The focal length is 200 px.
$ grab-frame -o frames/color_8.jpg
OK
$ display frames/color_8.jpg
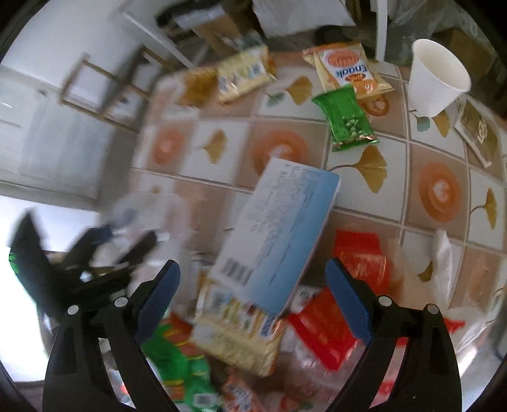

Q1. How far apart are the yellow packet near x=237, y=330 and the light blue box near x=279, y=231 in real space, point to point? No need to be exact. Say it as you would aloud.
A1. ten centimetres

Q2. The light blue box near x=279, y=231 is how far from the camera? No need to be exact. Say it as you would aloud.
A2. sixteen centimetres

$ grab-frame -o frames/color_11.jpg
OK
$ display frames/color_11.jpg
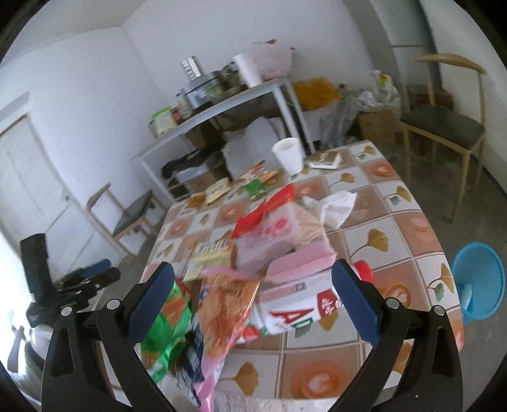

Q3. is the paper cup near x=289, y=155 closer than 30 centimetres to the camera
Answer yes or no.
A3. no

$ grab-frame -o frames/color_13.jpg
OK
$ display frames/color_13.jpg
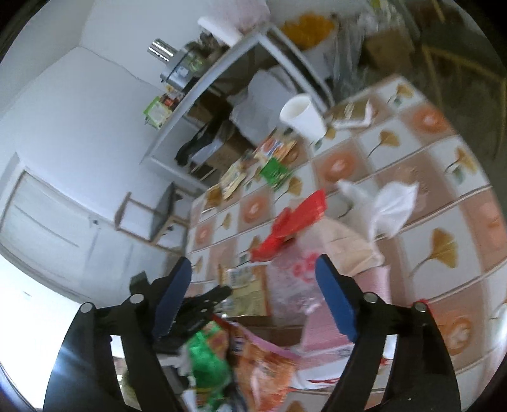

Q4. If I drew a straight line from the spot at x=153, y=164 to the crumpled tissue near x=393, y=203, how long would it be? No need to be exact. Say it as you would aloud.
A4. two hundred ten centimetres

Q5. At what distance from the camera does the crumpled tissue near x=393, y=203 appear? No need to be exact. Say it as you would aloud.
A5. sixteen centimetres

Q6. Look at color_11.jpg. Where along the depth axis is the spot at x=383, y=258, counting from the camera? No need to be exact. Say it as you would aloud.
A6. twenty-three centimetres

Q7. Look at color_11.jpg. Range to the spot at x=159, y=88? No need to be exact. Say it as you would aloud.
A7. two hundred ten centimetres

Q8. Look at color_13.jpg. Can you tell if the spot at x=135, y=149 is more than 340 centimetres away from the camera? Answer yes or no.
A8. no

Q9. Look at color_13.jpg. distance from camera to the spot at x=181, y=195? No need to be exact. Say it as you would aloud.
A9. one hundred fifty centimetres

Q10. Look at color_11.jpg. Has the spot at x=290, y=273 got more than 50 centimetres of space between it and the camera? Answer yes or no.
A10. no

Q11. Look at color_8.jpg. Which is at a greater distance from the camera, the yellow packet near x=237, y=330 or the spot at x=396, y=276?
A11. the yellow packet near x=237, y=330

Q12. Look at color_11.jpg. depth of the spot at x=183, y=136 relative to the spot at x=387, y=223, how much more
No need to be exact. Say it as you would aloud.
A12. one hundred fifty-eight centimetres

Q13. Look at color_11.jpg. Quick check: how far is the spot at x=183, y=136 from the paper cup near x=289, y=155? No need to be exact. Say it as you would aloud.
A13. one hundred seventy-one centimetres

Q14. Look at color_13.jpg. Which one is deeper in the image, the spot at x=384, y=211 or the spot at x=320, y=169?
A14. the spot at x=320, y=169

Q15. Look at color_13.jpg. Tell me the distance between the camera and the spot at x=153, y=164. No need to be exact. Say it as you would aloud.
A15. one hundred eighty-four centimetres

